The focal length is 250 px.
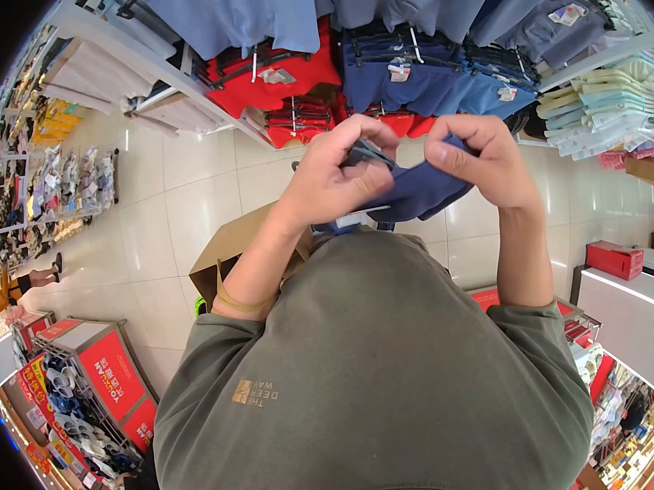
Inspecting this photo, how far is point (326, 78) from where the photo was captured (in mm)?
661

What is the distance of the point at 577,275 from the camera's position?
4.421 feet

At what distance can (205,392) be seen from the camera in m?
0.19

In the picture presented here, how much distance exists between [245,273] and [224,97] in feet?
1.90

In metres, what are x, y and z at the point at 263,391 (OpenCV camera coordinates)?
(-0.052, 0.114, 0.169)

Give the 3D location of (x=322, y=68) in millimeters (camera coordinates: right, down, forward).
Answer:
(-27, -514, 598)

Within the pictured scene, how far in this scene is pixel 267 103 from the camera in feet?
2.41

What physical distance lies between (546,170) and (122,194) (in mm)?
3301

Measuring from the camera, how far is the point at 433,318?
0.21 meters

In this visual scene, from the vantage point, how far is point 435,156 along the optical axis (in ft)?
0.58

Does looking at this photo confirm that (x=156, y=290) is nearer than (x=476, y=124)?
No

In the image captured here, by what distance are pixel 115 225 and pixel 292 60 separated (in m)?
2.09

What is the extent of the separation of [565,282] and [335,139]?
7.951ft

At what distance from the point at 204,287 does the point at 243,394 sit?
0.949 feet

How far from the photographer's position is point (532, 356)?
0.554 feet

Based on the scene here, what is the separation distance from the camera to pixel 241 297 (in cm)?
29.9

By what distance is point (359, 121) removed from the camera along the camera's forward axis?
0.648ft

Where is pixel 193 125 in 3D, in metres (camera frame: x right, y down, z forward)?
(-0.531, -0.465, 0.802)

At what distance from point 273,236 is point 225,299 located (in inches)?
4.68
